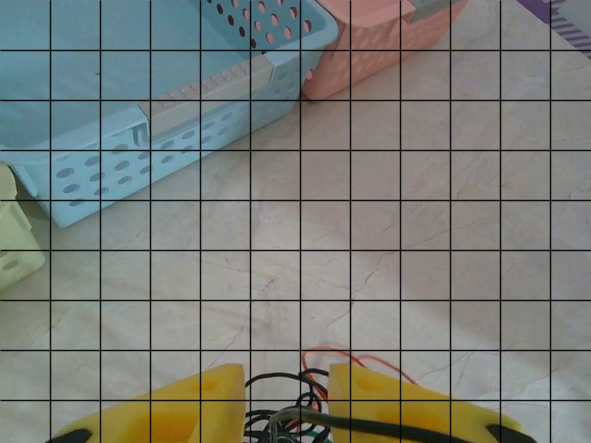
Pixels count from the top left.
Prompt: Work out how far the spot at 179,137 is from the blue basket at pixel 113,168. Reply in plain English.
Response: ~42 mm

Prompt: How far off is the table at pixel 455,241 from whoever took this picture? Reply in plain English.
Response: The camera is 309 mm from the table at pixel 455,241.

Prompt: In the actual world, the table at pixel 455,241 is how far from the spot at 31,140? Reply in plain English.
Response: approx 304 mm

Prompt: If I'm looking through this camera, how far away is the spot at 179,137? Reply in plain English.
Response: Approximately 241 mm.

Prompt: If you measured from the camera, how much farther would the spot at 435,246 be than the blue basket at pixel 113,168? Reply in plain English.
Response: It's 80 mm farther away.

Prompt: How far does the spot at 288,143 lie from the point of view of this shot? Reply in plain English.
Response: 314 mm, roughly.

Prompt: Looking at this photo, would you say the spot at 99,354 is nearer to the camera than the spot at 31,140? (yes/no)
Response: Yes.

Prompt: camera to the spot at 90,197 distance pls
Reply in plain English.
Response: I'd estimate 229 mm.

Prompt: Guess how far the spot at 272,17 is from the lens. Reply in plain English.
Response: Roughly 297 mm.

